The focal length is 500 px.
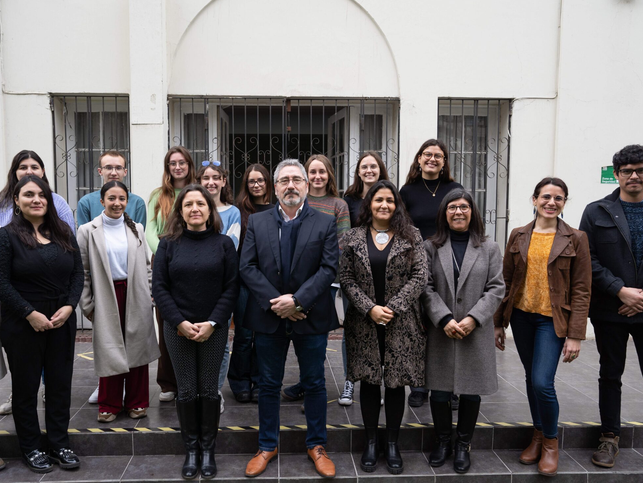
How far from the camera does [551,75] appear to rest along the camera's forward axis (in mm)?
6187

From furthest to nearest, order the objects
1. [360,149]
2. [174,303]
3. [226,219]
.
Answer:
[360,149] > [226,219] > [174,303]

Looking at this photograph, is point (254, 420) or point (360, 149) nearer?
point (254, 420)

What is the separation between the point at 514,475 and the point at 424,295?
1.33m

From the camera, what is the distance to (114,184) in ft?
11.5

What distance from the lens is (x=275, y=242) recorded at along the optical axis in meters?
3.18

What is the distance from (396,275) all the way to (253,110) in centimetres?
379

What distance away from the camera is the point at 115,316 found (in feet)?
11.5

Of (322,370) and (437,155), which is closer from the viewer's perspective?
(322,370)

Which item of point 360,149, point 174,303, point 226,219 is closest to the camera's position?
point 174,303

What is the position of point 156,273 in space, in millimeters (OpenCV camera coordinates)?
(-1077, 211, 3194)

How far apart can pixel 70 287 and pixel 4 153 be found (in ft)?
11.2

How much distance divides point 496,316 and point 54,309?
2967mm

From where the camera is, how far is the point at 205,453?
3195 mm

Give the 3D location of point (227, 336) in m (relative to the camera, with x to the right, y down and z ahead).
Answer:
(-0.64, 0.64, 3.33)

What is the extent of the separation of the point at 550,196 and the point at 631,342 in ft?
14.0

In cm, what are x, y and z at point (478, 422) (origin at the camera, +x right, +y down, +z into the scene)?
(117, 135, 373)

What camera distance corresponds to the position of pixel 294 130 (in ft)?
20.5

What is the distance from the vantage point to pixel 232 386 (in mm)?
4151

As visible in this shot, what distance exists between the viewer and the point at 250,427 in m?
3.56

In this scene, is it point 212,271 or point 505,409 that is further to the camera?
point 505,409

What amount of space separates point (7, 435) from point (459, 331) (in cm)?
314

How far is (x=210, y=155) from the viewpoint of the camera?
6.17m
